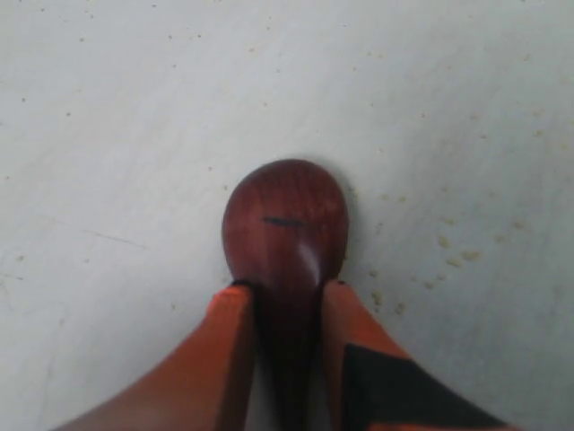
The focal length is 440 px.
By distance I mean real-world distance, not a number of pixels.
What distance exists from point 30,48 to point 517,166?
0.185 m

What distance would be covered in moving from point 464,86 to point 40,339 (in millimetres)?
162

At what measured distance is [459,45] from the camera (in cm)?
17.7

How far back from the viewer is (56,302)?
0.126 metres

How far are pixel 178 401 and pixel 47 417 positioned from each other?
2.72 inches

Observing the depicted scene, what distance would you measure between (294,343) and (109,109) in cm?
10.8

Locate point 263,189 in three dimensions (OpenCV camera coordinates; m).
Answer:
(-0.007, -0.002, 0.129)

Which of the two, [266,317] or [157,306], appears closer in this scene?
[266,317]

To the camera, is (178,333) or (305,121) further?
(305,121)

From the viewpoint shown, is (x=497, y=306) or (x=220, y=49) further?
(x=220, y=49)

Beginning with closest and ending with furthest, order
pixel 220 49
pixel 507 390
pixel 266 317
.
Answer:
pixel 266 317, pixel 507 390, pixel 220 49

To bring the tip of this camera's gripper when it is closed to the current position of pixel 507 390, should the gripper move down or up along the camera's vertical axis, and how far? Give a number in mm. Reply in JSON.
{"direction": "down", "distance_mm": 19}

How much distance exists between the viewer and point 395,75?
169 millimetres

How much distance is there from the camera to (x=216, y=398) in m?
0.066

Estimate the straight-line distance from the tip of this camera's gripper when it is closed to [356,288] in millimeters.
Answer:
21

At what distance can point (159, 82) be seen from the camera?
16.6cm

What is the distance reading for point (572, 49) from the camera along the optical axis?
0.176 metres

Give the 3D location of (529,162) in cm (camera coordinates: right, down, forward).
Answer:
(8.2, -1.1, 15.0)

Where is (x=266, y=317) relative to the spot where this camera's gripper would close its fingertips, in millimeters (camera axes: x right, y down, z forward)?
(-6, -6, -25)

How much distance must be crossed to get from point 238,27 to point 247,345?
138 millimetres

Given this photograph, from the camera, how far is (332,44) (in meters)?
0.177

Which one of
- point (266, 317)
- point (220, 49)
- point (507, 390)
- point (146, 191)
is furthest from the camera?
point (220, 49)

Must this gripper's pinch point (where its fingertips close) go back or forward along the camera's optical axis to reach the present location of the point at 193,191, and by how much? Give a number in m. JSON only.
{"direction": "forward", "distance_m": 0.024}

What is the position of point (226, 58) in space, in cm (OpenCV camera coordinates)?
(-2.3, -5.3, 17.2)

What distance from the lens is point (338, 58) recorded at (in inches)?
6.80

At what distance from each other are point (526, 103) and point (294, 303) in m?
0.119

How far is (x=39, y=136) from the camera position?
0.504 feet
